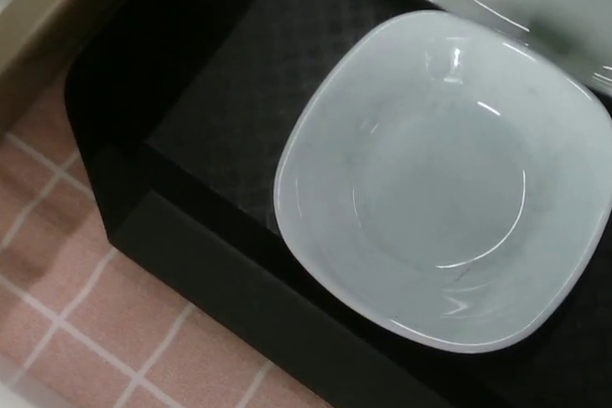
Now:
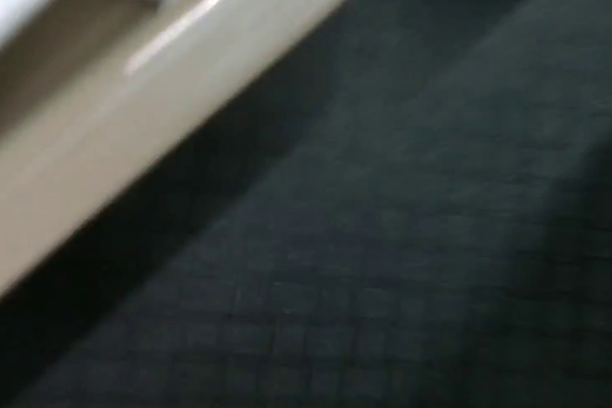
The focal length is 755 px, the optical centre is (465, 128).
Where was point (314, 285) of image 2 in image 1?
[323, 29]
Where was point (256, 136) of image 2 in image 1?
out of view
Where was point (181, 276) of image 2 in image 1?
[247, 38]
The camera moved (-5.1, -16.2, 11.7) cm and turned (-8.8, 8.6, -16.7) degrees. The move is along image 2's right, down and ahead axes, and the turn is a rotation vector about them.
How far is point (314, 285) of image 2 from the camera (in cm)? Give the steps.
Match in image 1: (323, 29)
Lens distortion: small
Without the rotation = (323, 29) rotated by (8.8, -8.6, 16.7) degrees = (250, -155)
Disparity in y = -155 - 285 = -440 px
Pixels from centre = -155 - 128 = -283 px
Depth = (focal length × move down - pixels from centre × move ahead) / disparity = (755 × (-16.2) - (-283) × 11.7) / (-440) = (-12231 - (-3311.1)) / (-440) = -8919.9 / (-440) = 20.3 cm
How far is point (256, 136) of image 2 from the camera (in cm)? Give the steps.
Match in image 1: out of view, so can't triangulate
Depth ≈ 19.9 cm
